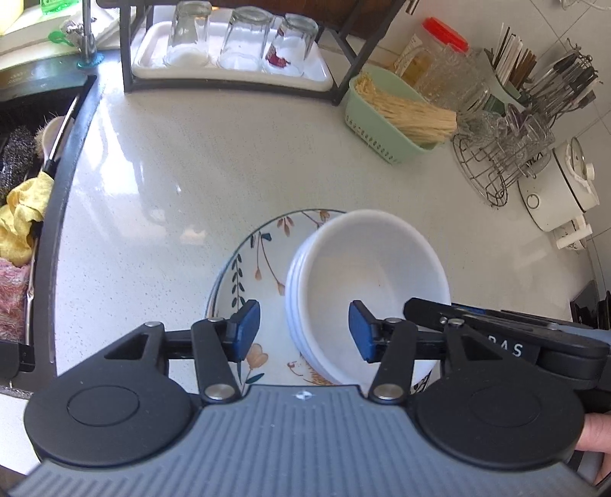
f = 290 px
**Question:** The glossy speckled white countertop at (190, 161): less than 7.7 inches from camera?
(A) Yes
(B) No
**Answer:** (B)

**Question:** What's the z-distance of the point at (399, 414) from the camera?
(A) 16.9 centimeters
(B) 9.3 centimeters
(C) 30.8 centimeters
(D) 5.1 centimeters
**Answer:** (D)

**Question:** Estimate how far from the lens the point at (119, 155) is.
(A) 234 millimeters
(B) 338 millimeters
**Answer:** (A)

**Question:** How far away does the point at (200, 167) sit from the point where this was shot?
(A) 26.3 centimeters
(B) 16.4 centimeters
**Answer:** (A)

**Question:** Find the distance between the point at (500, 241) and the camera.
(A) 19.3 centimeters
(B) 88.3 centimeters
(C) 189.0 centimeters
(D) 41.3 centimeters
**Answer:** (D)

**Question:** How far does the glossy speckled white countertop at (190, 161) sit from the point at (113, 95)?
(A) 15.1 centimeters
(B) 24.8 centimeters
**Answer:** (A)

